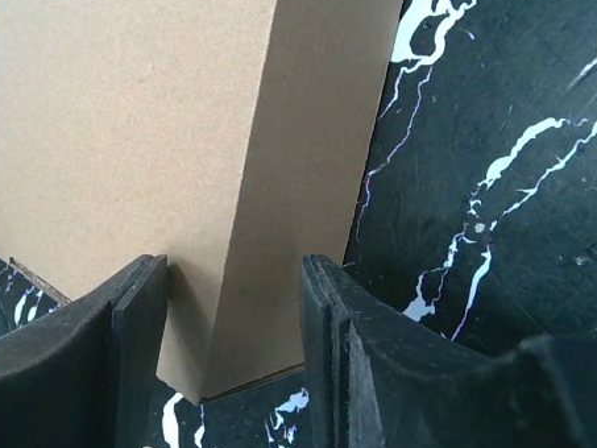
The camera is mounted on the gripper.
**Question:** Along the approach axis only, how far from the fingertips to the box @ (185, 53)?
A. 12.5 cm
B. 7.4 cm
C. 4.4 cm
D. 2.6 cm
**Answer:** C

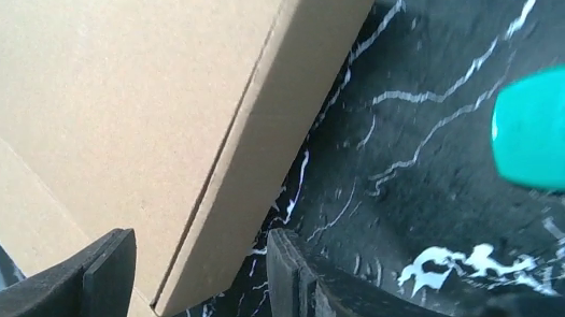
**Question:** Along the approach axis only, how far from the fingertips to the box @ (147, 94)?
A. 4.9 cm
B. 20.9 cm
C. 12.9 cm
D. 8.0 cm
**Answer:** D

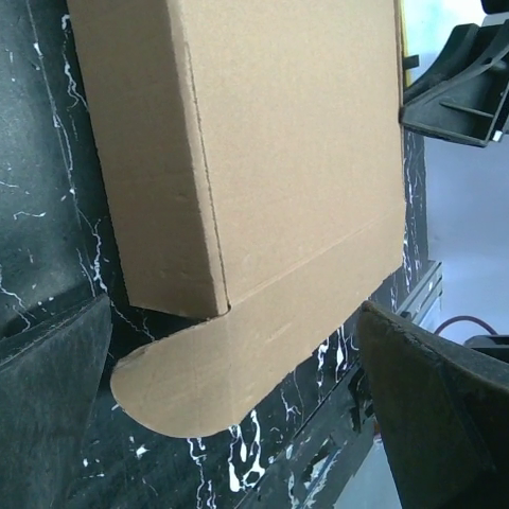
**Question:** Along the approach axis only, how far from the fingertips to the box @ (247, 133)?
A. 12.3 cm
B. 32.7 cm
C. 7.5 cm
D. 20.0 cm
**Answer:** C

